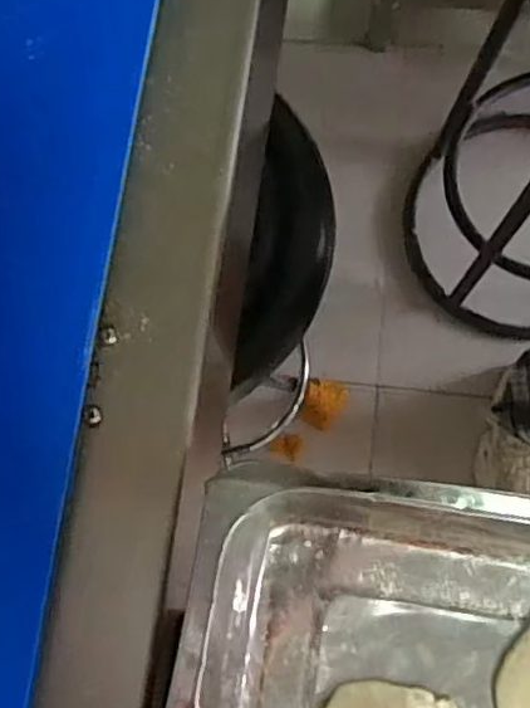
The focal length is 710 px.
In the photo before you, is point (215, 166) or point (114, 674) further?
point (215, 166)

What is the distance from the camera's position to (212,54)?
1.231ft

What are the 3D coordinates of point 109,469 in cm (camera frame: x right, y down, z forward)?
(-7.5, 5.6, 33.3)

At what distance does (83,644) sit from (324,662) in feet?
0.368

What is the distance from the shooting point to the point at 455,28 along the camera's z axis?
1196mm

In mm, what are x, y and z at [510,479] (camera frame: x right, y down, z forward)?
(336, 175, 1004)

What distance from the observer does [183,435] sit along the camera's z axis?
1.106ft

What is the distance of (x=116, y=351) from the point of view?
346mm

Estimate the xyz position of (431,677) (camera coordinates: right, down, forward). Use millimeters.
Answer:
(77, 151, 335)

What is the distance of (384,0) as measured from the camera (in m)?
1.088

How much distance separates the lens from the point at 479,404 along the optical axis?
1063 mm

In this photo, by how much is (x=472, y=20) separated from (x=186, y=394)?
107.5 cm

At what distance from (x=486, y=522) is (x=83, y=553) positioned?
180 millimetres

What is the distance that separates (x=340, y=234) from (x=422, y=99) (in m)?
0.259

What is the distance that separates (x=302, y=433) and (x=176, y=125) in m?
0.757

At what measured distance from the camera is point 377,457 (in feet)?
3.573

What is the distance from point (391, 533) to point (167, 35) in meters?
0.283

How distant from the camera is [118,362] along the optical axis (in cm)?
34.5

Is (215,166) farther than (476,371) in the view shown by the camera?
No

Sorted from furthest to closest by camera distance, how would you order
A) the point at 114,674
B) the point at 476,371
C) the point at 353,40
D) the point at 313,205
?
the point at 353,40 > the point at 476,371 > the point at 313,205 > the point at 114,674

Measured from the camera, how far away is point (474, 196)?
1.220 m

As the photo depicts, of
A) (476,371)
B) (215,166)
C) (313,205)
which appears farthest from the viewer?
(476,371)

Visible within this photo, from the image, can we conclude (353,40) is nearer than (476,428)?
No
